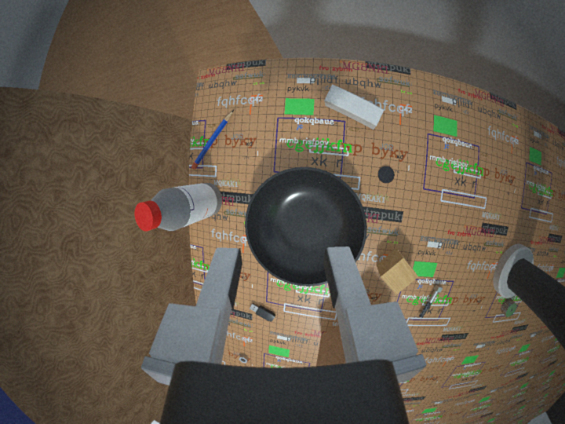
Prompt: please estimate depth for the cube at column 396, row 271
Response: 23.5cm

Prompt: Who's closer to the camera, the plug at column 263, row 312 or the bolt at column 431, row 300?
Response: The bolt

Prompt: How far is the bottle at column 178, row 206 from where the picture was taken?
Response: 22.1cm

